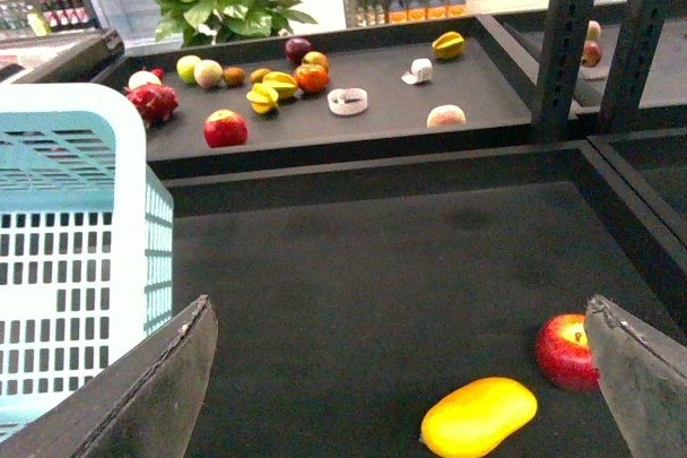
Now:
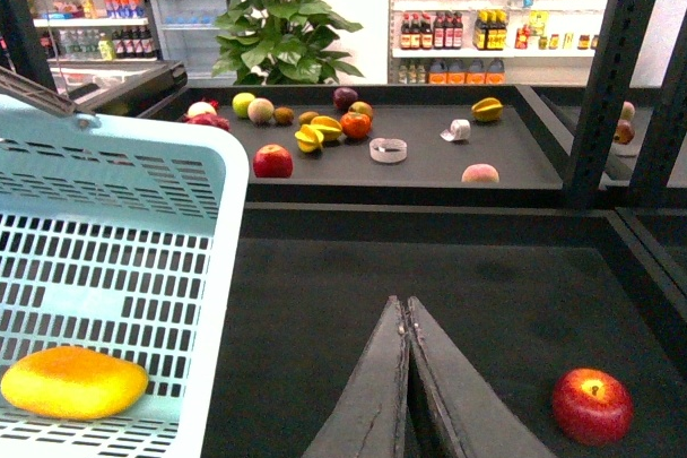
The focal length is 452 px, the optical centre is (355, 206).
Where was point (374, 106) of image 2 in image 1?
[330, 55]
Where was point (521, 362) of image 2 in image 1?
[502, 313]
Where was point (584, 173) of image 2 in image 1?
[553, 103]
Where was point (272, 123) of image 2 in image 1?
[223, 86]
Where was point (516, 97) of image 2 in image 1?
[478, 29]
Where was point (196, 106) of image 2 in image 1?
[136, 77]
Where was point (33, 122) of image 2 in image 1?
out of view
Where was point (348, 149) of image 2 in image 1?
[306, 105]
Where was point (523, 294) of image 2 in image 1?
[500, 240]
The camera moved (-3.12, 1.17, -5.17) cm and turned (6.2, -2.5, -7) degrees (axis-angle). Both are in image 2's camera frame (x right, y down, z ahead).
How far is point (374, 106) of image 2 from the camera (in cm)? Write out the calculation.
Match in image 1: (330, 55)
Lens distortion: small
Corrected for the turn = (330, 55) rotated by (-6.2, 2.5, 7) degrees = (365, 107)
Shift in x = 365 - 374 = -9 px, too small to triangulate
Depth ≈ 149.3 cm
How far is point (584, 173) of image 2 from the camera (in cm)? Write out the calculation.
Match in image 1: (553, 103)
Lens distortion: small
Corrected for the turn = (553, 103) rotated by (-6.2, 2.5, 7) degrees = (582, 178)
Shift in y = 178 - 173 = 5 px, too small to triangulate
Depth ≈ 80.3 cm
